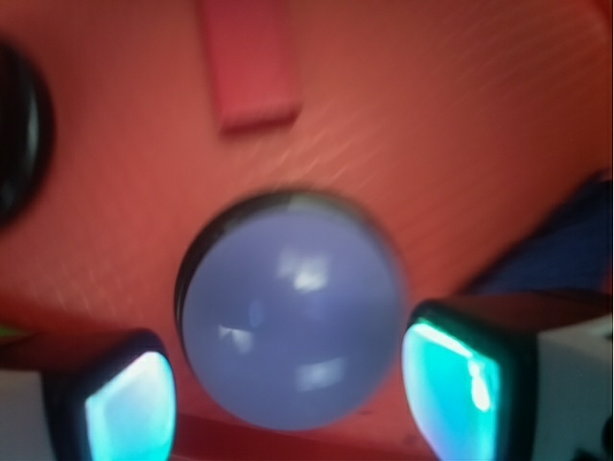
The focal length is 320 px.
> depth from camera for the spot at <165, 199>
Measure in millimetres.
roughly 119 millimetres
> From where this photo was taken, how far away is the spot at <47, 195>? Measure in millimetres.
roughly 115 millimetres
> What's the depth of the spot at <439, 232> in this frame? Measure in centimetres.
roughly 12.9 centimetres
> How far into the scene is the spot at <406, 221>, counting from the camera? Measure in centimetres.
roughly 12.7 centimetres
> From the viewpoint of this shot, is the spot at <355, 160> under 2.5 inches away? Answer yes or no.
no
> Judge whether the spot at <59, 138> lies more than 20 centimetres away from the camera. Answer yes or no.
no
